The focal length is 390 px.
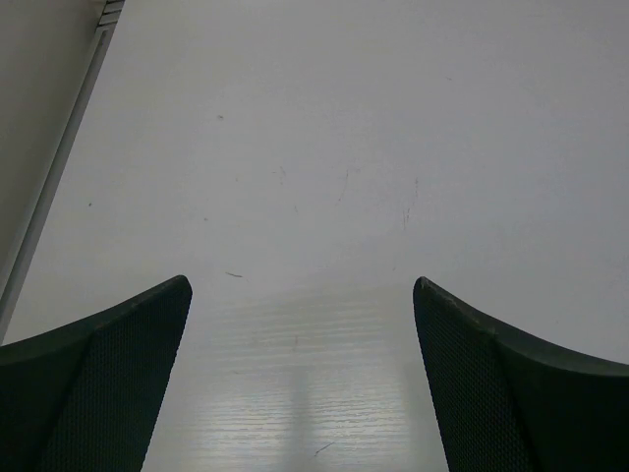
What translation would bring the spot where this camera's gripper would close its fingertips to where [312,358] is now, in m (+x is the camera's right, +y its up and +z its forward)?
(0.005, -0.055, 0.084)

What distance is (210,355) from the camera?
0.801 feet

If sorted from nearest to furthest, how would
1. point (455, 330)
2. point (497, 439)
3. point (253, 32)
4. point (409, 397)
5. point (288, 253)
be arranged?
point (497, 439)
point (455, 330)
point (409, 397)
point (288, 253)
point (253, 32)

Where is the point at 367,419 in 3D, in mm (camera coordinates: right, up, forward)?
(29, -99, 212)

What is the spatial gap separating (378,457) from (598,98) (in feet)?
0.998

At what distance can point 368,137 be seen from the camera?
12.33 inches

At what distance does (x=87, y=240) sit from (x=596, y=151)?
389 mm

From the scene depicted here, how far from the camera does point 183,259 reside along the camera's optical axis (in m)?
0.284

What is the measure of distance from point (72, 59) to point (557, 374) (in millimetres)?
590

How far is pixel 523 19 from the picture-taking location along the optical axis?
35.4cm

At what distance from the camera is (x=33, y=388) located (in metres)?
0.067

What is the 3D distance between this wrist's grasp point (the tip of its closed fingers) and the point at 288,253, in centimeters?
12.3

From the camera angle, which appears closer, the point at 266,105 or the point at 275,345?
the point at 275,345

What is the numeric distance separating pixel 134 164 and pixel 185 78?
116mm

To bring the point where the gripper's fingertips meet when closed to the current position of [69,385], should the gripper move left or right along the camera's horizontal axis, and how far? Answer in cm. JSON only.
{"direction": "left", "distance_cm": 4.3}

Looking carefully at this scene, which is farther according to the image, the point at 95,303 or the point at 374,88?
the point at 374,88

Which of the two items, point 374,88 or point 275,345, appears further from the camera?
point 374,88

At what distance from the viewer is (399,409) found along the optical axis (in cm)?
21.2

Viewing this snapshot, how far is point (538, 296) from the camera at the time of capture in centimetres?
22.9

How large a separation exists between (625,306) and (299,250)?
0.651ft

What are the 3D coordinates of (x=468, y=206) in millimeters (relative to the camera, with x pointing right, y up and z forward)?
(106, 23, 266)

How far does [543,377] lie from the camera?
63 millimetres

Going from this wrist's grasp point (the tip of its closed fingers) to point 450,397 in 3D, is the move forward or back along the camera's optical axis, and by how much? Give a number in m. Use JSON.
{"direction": "back", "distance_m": 0.043}

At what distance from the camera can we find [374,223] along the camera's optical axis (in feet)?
0.894

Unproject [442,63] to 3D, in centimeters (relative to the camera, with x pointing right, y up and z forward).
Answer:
(11.4, 15.7, 34.2)

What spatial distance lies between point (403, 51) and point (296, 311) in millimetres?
265

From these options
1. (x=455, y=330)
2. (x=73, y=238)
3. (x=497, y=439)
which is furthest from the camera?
(x=73, y=238)
